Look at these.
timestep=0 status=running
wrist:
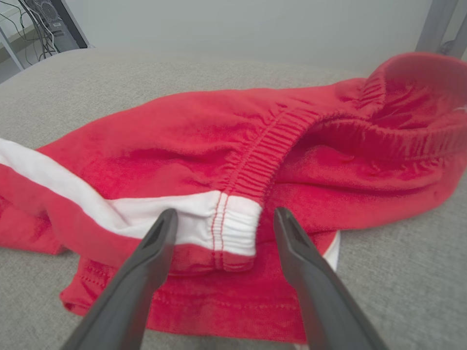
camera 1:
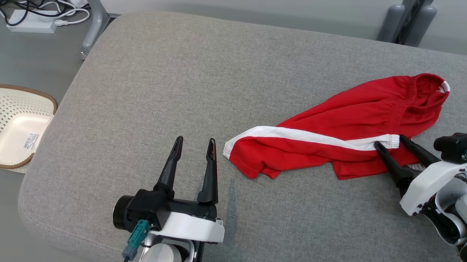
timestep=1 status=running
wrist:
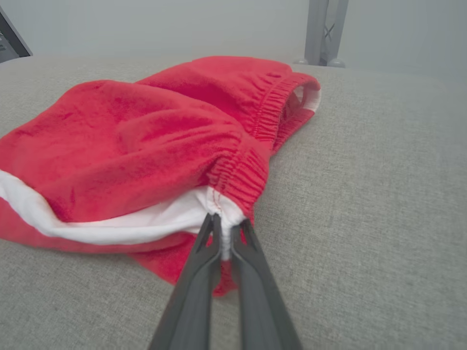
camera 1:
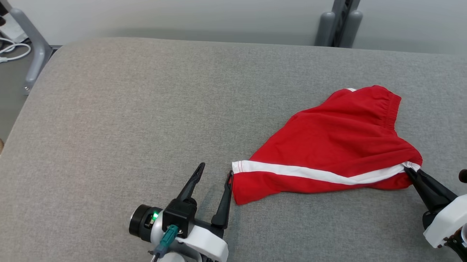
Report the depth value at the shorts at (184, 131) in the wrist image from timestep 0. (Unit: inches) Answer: 5.0 inches
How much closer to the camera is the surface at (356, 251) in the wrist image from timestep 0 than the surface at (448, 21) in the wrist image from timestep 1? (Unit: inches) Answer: 12.0 inches
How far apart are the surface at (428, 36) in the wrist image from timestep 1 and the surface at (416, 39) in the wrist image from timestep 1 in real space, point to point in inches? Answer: 0.8 inches
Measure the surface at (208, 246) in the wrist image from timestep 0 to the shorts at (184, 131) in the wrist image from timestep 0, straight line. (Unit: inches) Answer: 2.5 inches
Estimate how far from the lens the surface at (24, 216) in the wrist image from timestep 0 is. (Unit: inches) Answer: 5.9 inches
